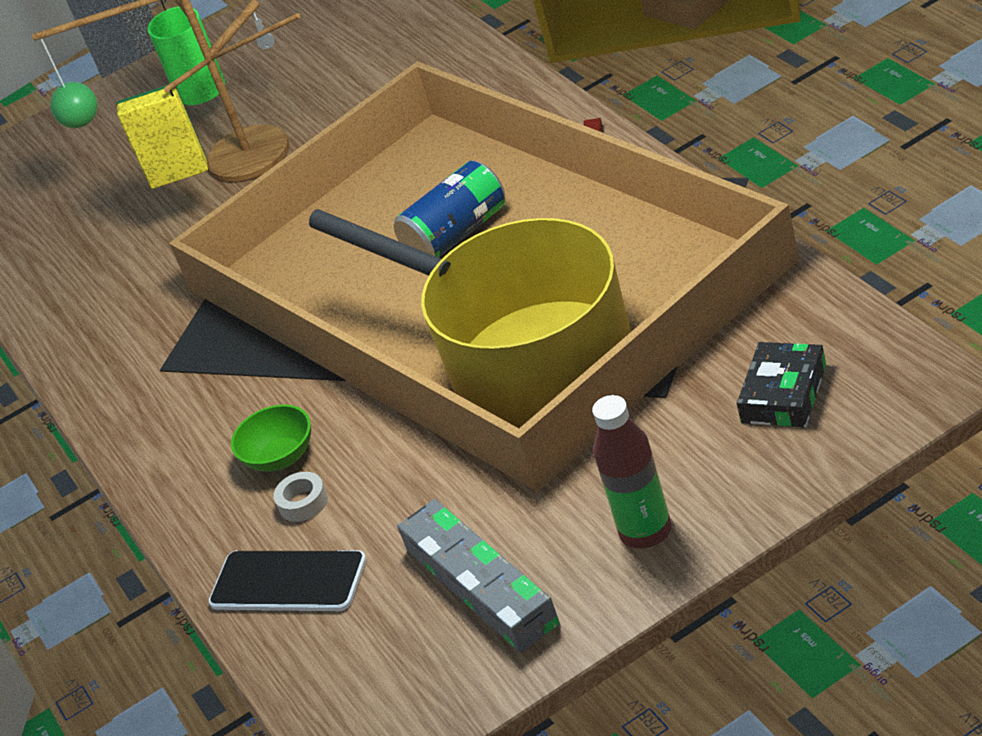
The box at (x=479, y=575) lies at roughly 1.8m from the camera.
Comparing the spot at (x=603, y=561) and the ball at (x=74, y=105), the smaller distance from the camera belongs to the spot at (x=603, y=561).
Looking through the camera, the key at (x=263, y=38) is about 2.4m away.
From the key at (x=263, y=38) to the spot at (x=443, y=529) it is 0.9m.
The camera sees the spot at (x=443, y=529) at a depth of 1.8m.
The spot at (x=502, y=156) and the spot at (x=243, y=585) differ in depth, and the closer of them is the spot at (x=243, y=585).
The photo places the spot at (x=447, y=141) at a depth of 2.4m.
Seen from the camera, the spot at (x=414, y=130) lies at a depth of 2.4m.
